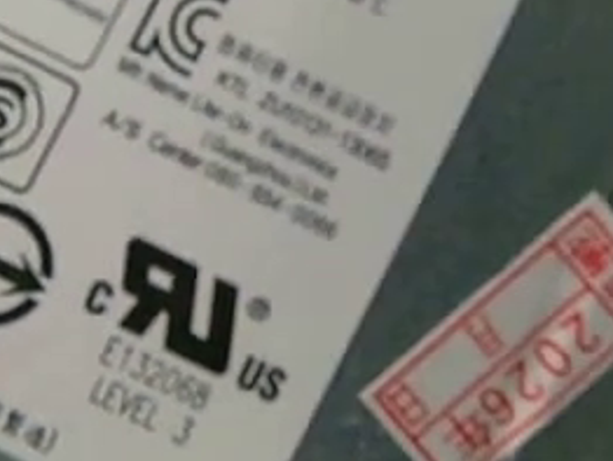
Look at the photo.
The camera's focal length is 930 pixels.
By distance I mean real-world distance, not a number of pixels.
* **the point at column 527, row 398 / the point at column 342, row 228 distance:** 0.012 m
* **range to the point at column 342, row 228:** 0.045 m
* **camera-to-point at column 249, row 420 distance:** 0.044 m
